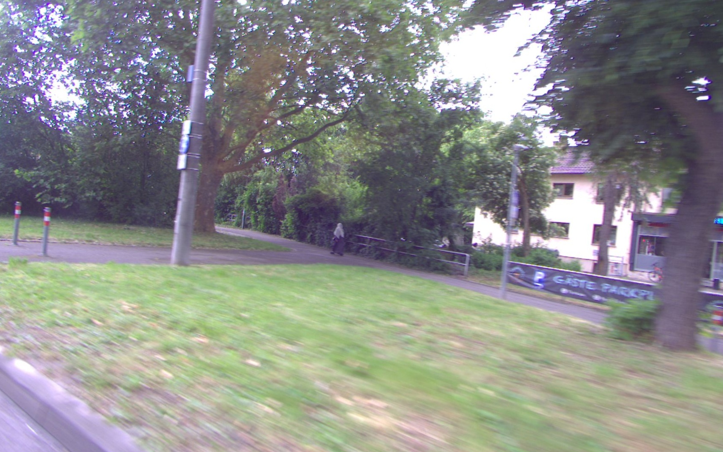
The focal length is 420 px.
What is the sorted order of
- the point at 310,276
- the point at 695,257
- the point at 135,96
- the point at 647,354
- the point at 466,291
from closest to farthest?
1. the point at 647,354
2. the point at 695,257
3. the point at 310,276
4. the point at 466,291
5. the point at 135,96

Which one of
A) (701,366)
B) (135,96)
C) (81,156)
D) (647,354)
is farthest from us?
(135,96)

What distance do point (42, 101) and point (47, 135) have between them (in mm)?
1342

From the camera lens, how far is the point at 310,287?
8.33m

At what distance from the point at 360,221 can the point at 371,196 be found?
1.48 meters

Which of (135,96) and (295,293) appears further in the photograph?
(135,96)

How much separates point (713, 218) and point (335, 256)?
49.8 feet

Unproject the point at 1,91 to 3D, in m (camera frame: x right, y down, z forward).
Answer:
(-13.58, -4.88, 16.62)

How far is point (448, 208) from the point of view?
20106mm

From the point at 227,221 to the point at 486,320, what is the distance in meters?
33.5

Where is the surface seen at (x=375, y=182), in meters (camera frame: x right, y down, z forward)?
(0.72, -2.03, 20.60)

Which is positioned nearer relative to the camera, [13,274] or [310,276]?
[13,274]

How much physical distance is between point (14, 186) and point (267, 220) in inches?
578

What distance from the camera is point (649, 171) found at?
7.52 m

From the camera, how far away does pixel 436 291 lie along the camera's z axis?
10.7 m

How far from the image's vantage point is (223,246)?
16.7 metres

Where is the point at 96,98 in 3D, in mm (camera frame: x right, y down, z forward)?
(-11942, -5519, 19677)

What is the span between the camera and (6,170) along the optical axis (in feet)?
53.8

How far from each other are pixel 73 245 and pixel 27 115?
7932 millimetres

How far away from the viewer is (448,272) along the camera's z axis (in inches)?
695

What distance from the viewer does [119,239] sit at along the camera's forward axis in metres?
13.7

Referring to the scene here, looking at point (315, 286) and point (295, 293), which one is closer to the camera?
point (295, 293)

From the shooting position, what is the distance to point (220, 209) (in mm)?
37146
